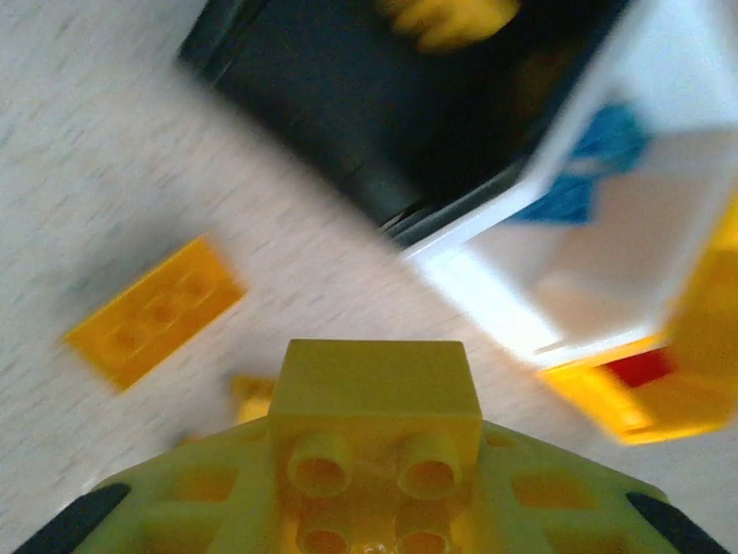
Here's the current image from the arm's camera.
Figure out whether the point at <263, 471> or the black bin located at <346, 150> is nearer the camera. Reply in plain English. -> The point at <263, 471> is closest.
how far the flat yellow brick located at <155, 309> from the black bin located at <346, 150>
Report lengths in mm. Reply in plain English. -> Around 98 millimetres.
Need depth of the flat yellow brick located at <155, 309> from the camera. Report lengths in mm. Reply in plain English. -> That's 176 millimetres.
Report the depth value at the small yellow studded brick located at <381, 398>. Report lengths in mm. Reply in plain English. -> Its depth is about 68 millimetres.
